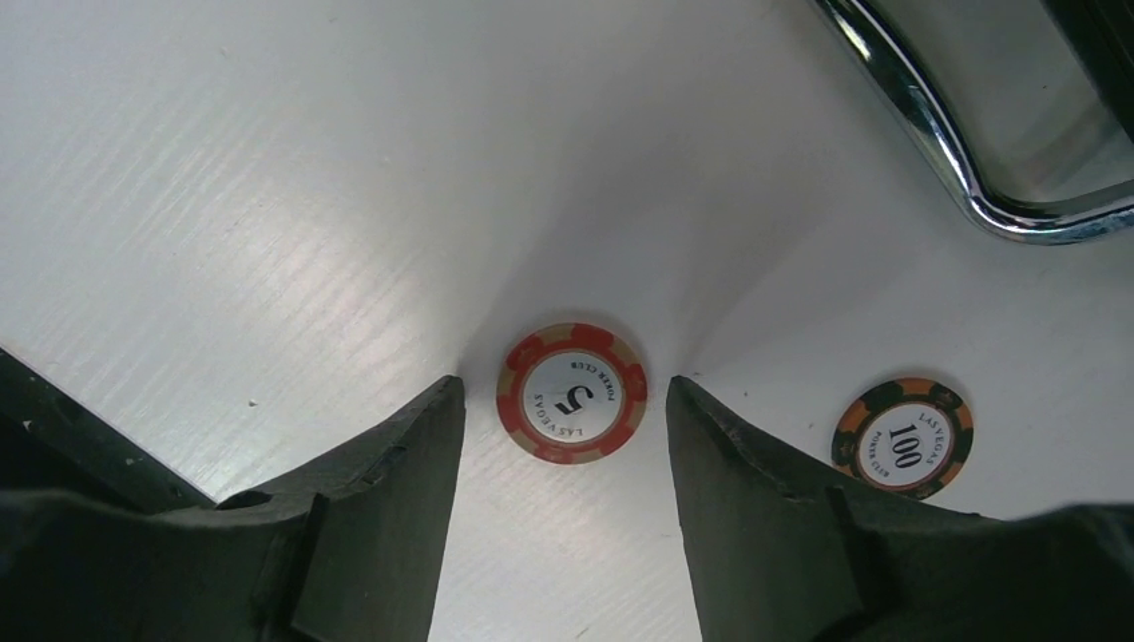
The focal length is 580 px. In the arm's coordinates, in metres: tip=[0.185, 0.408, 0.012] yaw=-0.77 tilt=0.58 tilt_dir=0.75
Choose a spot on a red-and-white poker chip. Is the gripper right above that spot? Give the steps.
Red-and-white poker chip: pixel (573, 373)
Going straight down, the gripper lands at: (565, 380)
Error right in the image: about 0.002 m
Error up in the image: about 0.002 m
Image right, in the arm's axes = (cos(yaw), sin(yaw)) = (cos(-0.77), sin(-0.77)) = (0.718, -0.696)
Image up, in the arm's axes = (-sin(yaw), cos(yaw)) = (0.696, 0.718)
Move = error right * image right + error up * image up = 0.002 * (0.718, -0.696) + 0.002 * (0.696, 0.718) = (0.003, 0.000) m
New position = tip + move = (0.185, 0.408) + (0.003, 0.000) = (0.188, 0.408) m
Length of the move = sqrt(0.003^2 + 0.000^2) = 0.003 m
Lined up (within 0.02 m)? 0.003 < 0.02, so yes
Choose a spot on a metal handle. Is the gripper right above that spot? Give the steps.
Metal handle: pixel (1065, 221)
Going straight down, the gripper lands at: (565, 380)
Error right in the image: about 0.114 m
Error up in the image: about 0.044 m
Image right, in the arm's axes = (cos(yaw), sin(yaw)) = (cos(-0.77), sin(-0.77)) = (0.718, -0.696)
Image up, in the arm's axes = (-sin(yaw), cos(yaw)) = (0.696, 0.718)
Move = error right * image right + error up * image up = 0.114 * (0.718, -0.696) + 0.044 * (0.696, 0.718) = (0.112, -0.048) m
New position = tip + move = (0.185, 0.408) + (0.112, -0.048) = (0.297, 0.360) m
Length of the move = sqrt(0.112^2 + (-0.048)^2) = 0.122 m
Lined up (within 0.02 m)? 0.122 >= 0.02, so no
